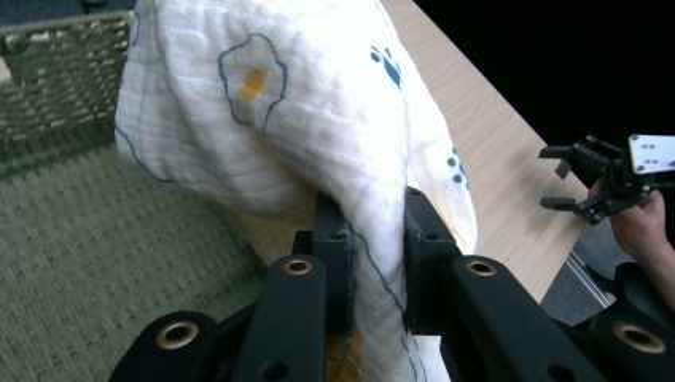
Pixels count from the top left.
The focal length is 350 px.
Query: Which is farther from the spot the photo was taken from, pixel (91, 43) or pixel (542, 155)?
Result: pixel (542, 155)
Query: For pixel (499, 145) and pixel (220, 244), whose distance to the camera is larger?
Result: pixel (499, 145)
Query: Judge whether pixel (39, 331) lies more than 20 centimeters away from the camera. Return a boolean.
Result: True
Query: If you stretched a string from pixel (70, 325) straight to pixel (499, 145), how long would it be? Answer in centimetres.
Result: 59.0
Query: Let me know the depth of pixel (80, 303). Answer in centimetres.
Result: 27.0
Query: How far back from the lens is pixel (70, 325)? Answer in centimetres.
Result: 26.2
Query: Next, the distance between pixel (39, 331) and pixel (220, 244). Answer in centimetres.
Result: 14.3
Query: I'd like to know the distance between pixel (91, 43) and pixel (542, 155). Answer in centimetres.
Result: 57.2
